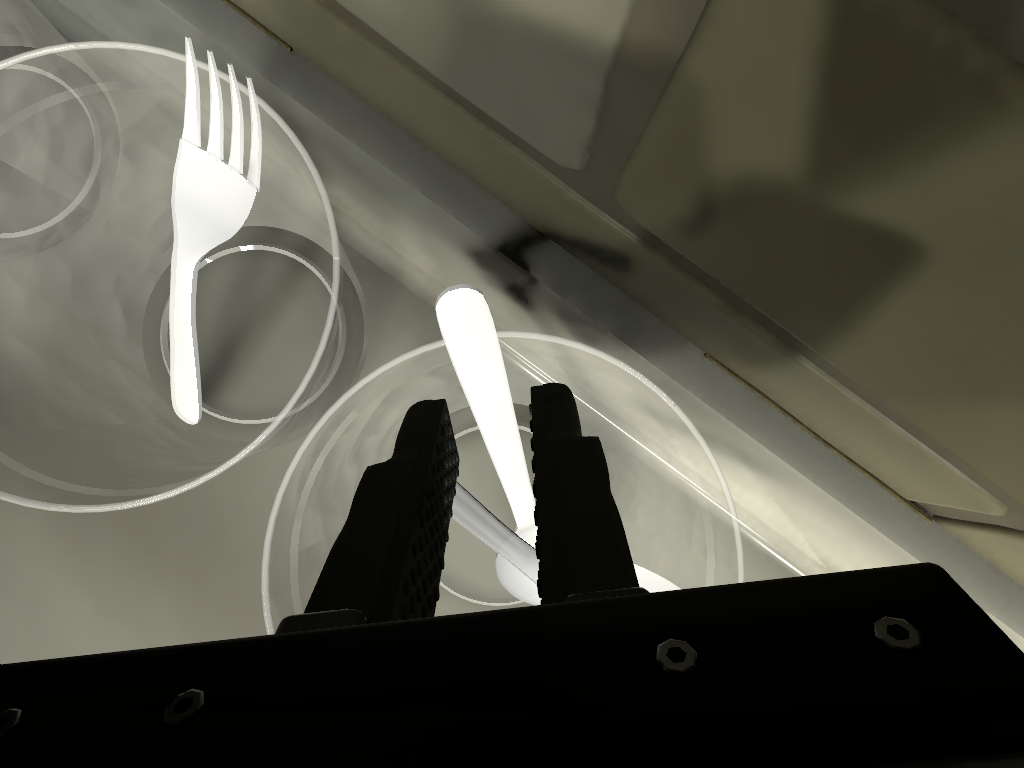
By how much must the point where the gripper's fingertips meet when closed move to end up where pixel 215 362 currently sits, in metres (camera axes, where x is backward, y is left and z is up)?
(-0.089, 0.121, 0.020)

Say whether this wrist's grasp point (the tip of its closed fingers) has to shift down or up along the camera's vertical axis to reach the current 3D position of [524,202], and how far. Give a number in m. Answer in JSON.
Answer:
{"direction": "up", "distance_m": 0.054}

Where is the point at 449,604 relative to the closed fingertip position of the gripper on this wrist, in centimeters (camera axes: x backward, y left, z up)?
(-8.5, 2.1, -8.1)

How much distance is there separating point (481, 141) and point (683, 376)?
7.4cm

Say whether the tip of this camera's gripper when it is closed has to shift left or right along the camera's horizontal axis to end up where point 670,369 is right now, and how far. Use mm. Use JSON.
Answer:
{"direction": "right", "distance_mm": 45}

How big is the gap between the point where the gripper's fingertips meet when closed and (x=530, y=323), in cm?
5.2

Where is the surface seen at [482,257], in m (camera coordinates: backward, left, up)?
(-0.156, 0.008, 0.035)

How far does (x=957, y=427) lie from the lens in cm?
9.7

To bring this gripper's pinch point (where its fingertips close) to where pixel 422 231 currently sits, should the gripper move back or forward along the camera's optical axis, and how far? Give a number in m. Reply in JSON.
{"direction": "forward", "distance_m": 0.024}

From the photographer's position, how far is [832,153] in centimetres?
6.4

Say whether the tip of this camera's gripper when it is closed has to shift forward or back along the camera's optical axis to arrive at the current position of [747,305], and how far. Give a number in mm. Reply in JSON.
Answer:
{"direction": "back", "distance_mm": 42}

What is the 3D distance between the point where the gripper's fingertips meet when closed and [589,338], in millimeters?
36

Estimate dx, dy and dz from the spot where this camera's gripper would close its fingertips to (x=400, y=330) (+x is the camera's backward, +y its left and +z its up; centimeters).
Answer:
(-9.3, 4.3, 3.4)

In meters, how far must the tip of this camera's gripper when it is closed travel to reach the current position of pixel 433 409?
0.018

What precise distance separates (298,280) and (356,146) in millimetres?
114

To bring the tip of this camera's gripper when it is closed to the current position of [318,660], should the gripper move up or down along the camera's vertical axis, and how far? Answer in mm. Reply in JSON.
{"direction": "down", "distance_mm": 19}

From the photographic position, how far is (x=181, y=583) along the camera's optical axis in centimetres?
23.4

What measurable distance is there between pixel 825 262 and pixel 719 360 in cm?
6.2

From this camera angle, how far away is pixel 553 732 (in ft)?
0.165

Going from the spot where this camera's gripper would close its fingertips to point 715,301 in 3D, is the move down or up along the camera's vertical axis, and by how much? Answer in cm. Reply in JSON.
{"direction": "up", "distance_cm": 2.7}
